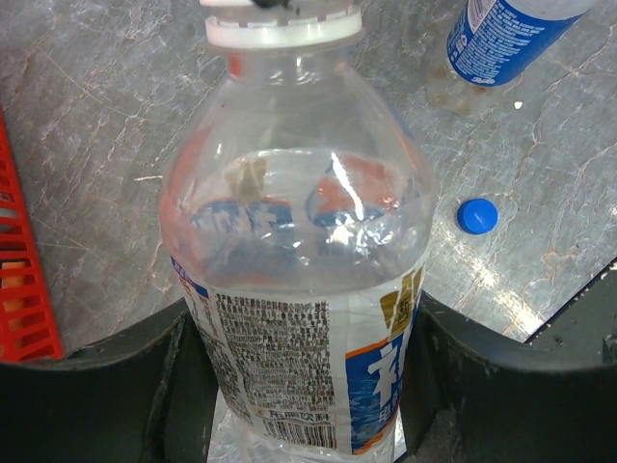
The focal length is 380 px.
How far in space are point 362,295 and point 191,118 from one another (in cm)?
30.8

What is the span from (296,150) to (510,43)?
7.74 inches

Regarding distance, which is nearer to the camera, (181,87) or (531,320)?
(531,320)

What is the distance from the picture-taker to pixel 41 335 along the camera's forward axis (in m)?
0.30

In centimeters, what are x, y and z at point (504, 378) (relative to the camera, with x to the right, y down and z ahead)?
(3.1, 2.4, 6.2)

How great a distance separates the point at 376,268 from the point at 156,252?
0.974ft

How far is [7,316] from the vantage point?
275 mm

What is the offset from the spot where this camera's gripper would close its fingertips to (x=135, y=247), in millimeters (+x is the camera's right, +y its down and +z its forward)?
(-156, -7, 184)

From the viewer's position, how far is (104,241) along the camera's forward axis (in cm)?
33.4

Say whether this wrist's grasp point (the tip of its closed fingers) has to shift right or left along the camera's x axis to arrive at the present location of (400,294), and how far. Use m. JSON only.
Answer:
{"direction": "right", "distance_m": 0.021}

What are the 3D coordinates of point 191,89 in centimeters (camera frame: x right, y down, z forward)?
(-11.0, -12.9, 33.7)

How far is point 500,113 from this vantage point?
1.066 feet

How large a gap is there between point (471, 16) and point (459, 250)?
0.18m

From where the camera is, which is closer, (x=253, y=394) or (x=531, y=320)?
(x=253, y=394)

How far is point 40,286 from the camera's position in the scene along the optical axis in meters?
0.32

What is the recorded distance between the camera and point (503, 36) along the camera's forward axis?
8.16 inches

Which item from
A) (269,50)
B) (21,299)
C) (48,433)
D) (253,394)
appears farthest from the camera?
(21,299)

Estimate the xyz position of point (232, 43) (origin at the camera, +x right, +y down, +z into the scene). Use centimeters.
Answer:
(-1.6, -3.6, 7.2)

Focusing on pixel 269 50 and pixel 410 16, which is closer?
pixel 269 50

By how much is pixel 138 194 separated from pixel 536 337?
0.36 metres

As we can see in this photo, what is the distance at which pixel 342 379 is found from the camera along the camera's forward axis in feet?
0.29

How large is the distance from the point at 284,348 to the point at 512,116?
1.069ft

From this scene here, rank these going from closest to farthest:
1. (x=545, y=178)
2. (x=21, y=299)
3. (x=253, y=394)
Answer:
(x=253, y=394) < (x=21, y=299) < (x=545, y=178)

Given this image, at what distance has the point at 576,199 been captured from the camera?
1.047 feet

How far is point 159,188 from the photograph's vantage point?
334 millimetres

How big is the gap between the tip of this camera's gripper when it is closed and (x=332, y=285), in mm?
75

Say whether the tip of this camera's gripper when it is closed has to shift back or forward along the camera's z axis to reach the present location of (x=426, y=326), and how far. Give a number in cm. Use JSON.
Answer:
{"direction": "back", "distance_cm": 4.8}
